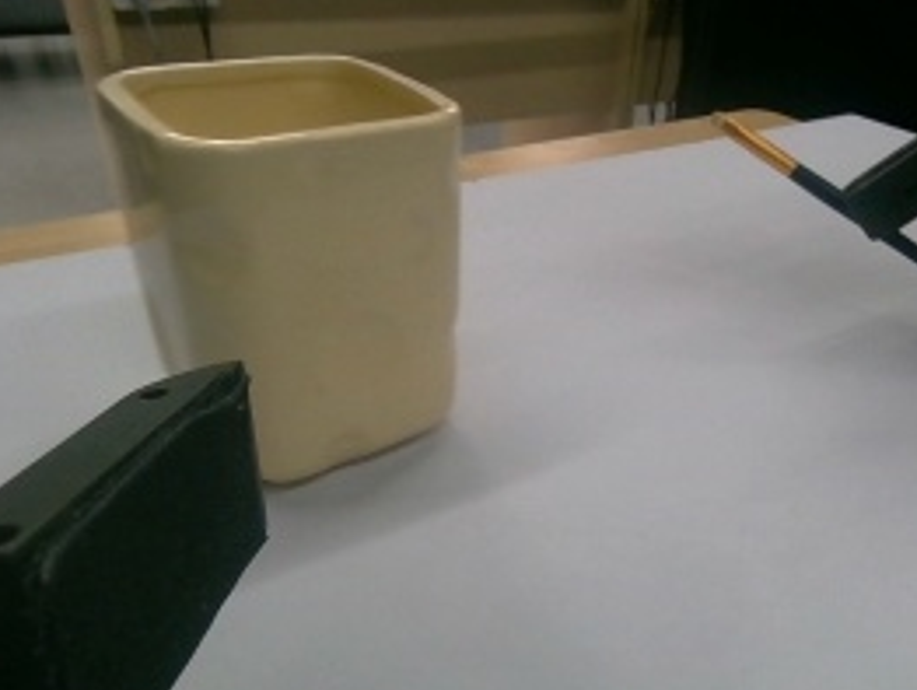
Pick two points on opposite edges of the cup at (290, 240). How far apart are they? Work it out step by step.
Real size ≈ 13.6 cm
Edge pixels: (276, 57), (308, 476)
Size in pixels = sqrt((308 - 276)^2 + (476 - 57)^2) = 420 px
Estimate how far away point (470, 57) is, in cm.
170.2
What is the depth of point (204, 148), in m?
0.175
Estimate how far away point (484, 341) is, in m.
0.331
